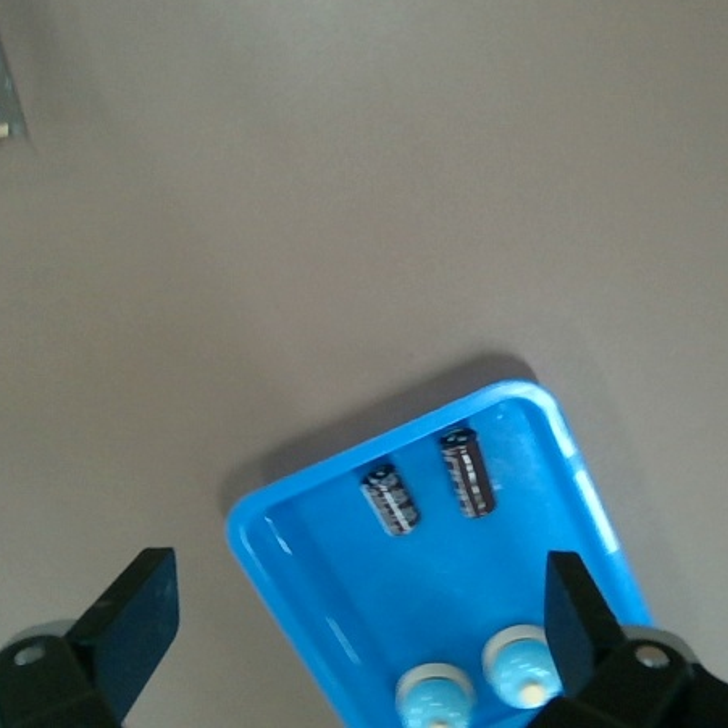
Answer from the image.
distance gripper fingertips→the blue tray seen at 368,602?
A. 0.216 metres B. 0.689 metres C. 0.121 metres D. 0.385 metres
D. 0.385 metres
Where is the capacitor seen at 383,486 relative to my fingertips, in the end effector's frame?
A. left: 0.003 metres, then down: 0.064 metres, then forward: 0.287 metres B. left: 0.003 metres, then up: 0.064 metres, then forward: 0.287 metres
A. left: 0.003 metres, then down: 0.064 metres, then forward: 0.287 metres
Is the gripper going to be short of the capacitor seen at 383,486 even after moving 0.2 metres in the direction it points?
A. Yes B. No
A. Yes
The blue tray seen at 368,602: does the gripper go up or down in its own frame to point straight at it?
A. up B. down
B. down
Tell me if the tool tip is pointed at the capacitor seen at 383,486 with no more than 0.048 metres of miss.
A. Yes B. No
B. No
